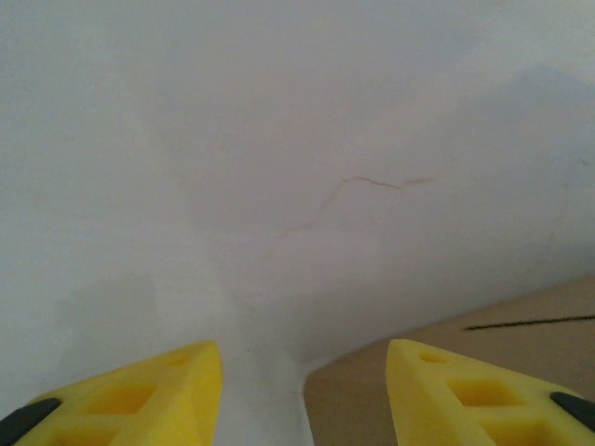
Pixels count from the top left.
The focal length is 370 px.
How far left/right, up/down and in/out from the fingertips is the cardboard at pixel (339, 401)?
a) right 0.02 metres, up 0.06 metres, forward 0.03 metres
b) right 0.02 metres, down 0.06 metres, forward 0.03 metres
b) right 0.02 metres, down 0.06 metres, forward 0.03 metres

